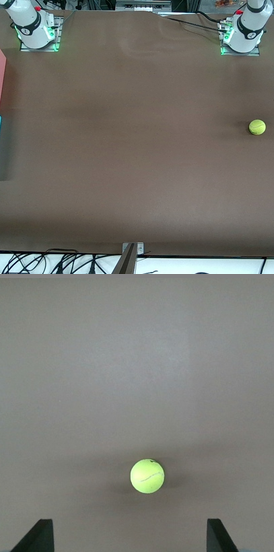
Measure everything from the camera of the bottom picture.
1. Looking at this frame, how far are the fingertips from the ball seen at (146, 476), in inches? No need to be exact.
About 14 in
